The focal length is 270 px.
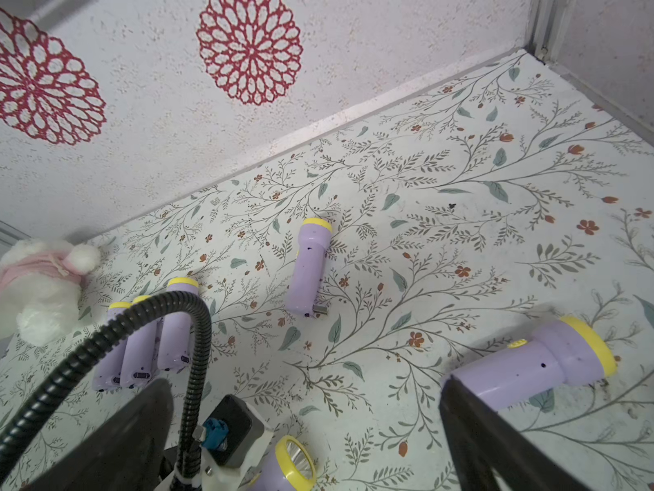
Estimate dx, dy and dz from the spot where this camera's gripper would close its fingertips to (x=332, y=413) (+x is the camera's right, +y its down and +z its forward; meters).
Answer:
(0.011, 0.117, 0.198)

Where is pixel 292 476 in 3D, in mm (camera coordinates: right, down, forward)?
(-32, 192, 247)

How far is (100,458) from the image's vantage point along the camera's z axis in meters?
0.061

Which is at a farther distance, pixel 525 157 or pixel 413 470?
pixel 525 157

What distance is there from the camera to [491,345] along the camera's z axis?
28.2cm

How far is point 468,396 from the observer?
0.087 meters

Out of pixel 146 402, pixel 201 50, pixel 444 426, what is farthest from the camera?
pixel 201 50

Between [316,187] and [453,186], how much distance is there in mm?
210

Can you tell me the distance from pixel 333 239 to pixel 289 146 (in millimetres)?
266

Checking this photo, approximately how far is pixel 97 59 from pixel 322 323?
0.529 meters

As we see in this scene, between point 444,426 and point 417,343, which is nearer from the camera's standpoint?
point 444,426

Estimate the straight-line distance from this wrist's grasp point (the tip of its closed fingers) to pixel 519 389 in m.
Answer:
0.220

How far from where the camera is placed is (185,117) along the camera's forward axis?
51.0 centimetres

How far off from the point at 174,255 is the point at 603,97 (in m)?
0.741

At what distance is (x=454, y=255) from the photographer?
0.338 m

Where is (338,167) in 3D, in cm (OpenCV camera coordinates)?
(1.8, -12.8, 48.2)

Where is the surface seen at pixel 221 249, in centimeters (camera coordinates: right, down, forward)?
(-19.0, 0.6, 47.7)

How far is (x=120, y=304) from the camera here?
437 millimetres

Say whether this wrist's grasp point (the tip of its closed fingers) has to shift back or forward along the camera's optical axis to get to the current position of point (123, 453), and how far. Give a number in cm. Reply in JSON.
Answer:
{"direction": "back", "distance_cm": 2.7}

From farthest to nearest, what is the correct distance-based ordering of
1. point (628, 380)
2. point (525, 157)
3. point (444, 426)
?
point (525, 157)
point (628, 380)
point (444, 426)

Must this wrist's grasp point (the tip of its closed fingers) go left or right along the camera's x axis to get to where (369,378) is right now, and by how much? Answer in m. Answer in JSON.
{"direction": "right", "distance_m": 0.051}

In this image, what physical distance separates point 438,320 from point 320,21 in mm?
456

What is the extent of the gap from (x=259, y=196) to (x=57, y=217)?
21.52 inches

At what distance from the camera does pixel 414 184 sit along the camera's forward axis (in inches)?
16.14

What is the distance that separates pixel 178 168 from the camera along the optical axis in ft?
1.928

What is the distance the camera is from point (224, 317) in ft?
1.316

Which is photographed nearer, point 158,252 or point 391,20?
point 391,20
